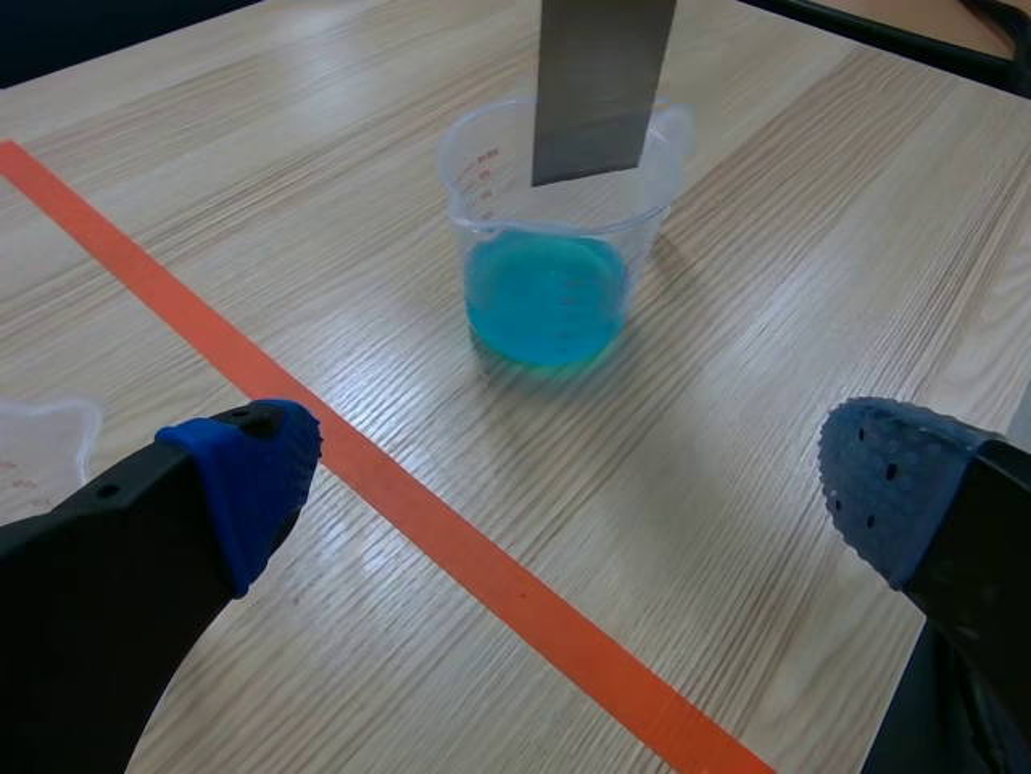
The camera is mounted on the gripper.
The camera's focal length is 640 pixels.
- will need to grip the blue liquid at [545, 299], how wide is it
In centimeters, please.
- 6.9 cm.
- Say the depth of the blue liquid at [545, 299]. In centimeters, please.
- 25.6 cm.
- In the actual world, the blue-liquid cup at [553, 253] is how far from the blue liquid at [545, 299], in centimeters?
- 2.3 cm.
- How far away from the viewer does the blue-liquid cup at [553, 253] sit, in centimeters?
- 23.8 cm.
